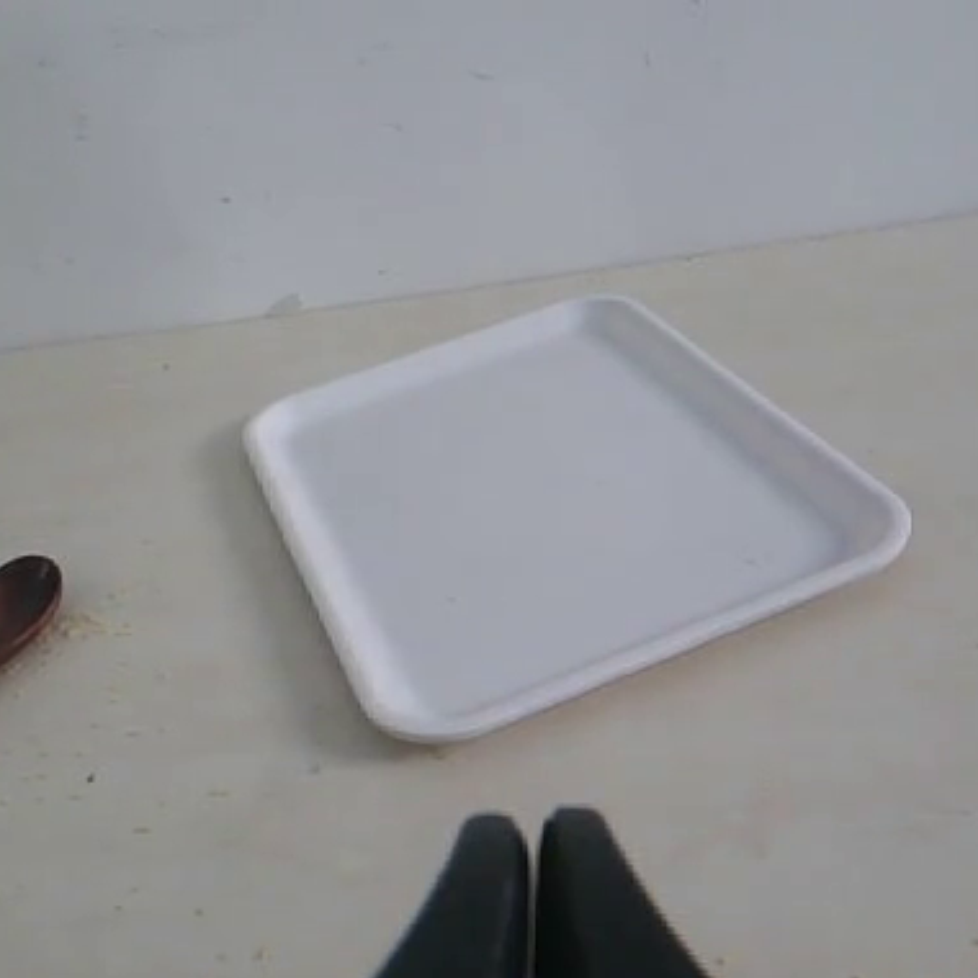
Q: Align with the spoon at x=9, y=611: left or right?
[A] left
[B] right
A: [A]
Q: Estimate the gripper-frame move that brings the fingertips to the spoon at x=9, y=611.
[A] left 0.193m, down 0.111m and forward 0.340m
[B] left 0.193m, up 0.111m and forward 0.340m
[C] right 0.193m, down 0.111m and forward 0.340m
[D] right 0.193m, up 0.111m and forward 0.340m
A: [A]
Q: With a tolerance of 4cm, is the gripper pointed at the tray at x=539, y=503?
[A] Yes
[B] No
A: [B]
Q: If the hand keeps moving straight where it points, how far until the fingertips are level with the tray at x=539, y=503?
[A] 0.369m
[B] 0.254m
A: [A]
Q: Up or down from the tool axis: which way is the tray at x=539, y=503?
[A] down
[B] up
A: [A]
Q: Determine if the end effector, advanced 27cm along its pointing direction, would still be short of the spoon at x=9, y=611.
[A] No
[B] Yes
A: [B]
